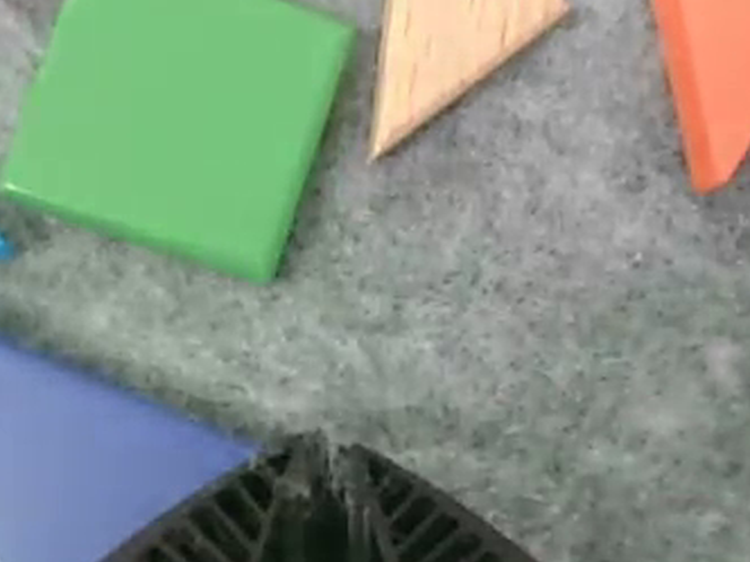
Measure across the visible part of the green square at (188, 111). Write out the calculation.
Actual size ≈ 3.5 cm
Edge pixels: (44, 61), (313, 155)
Apparent size = √((313 - 44)² + (155 - 61)²) = 285 px
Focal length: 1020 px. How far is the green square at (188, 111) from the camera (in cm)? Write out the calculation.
Distance from the camera = focal length × actual size / apparent size = 1020 × 3.5 / 285 = 12.5 cm
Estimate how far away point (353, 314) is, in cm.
14.0
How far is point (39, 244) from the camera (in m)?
0.134
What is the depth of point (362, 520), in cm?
11.3
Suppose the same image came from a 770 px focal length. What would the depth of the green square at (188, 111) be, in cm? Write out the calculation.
Distance from the camera = focal length × actual size / apparent size = 770 × 3.5 / 285 = 9.5 cm
